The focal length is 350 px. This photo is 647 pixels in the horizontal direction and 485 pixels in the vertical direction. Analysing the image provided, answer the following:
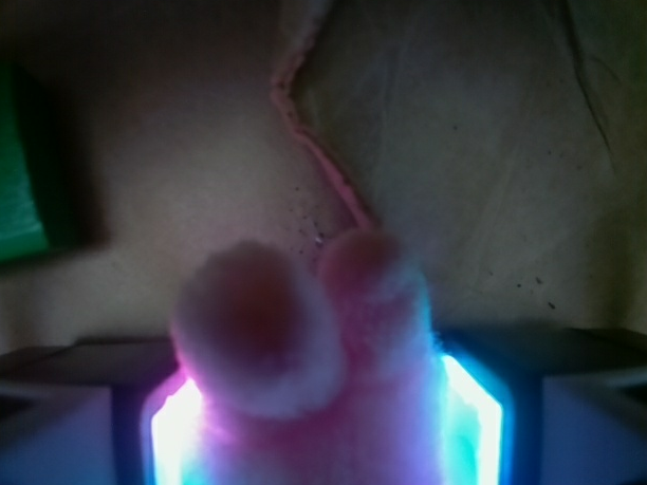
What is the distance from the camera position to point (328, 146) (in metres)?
0.065

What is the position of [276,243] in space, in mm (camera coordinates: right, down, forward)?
(-9, 0, 65)

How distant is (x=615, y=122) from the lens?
0.067 meters

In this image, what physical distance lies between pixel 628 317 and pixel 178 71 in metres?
0.103

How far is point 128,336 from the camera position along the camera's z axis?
0.065m

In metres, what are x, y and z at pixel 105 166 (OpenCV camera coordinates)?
(-0.041, -0.014, 0.063)

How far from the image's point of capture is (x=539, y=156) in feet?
0.222

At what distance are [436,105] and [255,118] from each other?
0.034m

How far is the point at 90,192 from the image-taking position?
6.3cm

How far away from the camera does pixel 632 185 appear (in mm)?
68

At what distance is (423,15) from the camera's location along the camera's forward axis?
65 mm

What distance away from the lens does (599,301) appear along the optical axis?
2.73 inches

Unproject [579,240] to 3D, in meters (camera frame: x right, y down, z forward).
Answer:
(0.052, 0.000, 0.069)

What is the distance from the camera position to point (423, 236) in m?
0.068

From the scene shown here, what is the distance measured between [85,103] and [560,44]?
0.094 m

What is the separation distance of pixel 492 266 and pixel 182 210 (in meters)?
0.061

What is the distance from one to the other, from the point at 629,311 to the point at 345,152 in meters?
0.068

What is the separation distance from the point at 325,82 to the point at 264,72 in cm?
1.1
